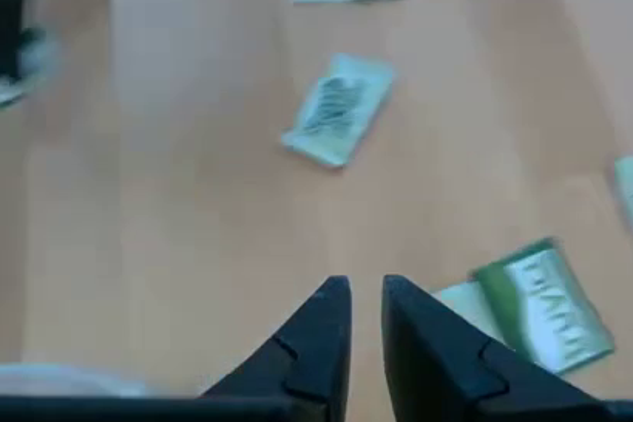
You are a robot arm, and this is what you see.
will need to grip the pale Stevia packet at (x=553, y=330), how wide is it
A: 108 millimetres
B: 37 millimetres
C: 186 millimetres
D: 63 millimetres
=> B
